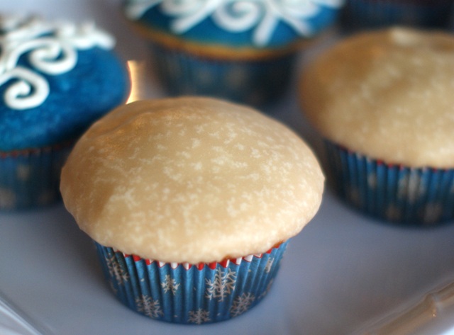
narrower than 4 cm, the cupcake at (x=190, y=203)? No
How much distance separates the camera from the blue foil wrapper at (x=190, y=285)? Approx. 29.5 cm
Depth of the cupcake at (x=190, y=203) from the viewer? Approx. 28.0 cm
